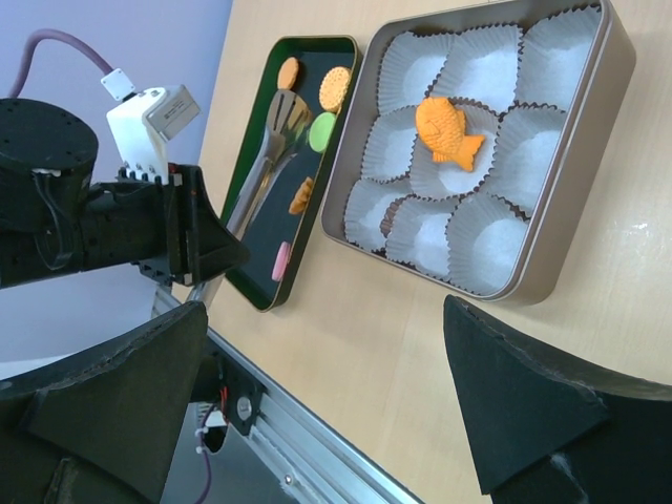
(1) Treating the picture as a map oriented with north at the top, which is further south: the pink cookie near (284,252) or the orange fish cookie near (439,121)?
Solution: the pink cookie
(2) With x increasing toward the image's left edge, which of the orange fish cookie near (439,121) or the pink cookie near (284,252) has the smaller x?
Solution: the orange fish cookie
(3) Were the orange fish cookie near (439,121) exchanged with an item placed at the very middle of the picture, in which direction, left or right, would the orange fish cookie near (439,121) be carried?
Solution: left
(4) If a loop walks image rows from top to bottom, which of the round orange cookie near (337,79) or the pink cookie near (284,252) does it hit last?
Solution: the pink cookie
